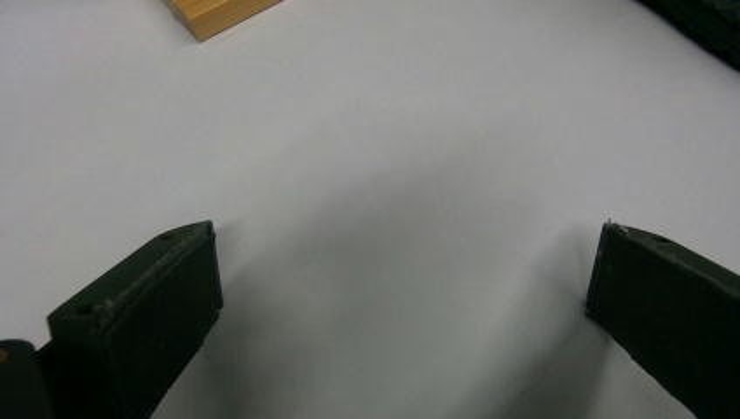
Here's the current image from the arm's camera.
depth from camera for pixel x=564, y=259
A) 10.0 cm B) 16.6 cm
A

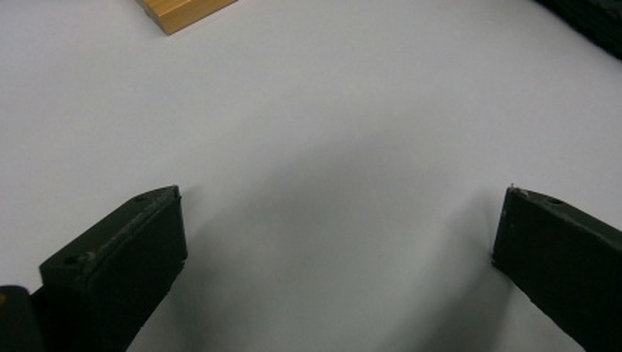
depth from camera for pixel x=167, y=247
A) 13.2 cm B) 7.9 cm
B

